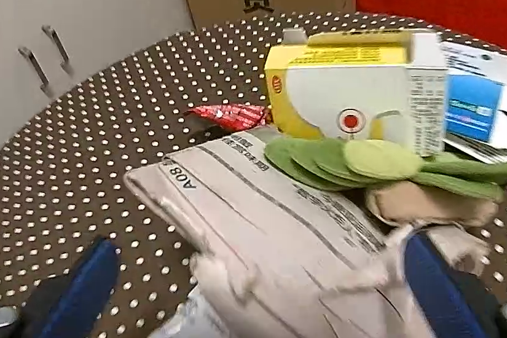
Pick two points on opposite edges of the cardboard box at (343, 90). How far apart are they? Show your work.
Actual span ≈ 9.2 cm
Edges: (266, 88), (445, 93)
Span in the image = √((445 - 266)² + (93 - 88)²) = 179 px
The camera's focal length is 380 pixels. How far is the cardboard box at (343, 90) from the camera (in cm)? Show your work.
Distance = focal length · actual span / span in the image = 380 · 9.2 / 179 = 19.5 cm
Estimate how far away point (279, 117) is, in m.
0.204
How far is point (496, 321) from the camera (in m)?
0.064
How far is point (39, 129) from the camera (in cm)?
29.1
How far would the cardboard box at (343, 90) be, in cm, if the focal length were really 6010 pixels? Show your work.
Distance = focal length · actual span / span in the image = 6010 · 9.2 / 179 = 308.9 cm
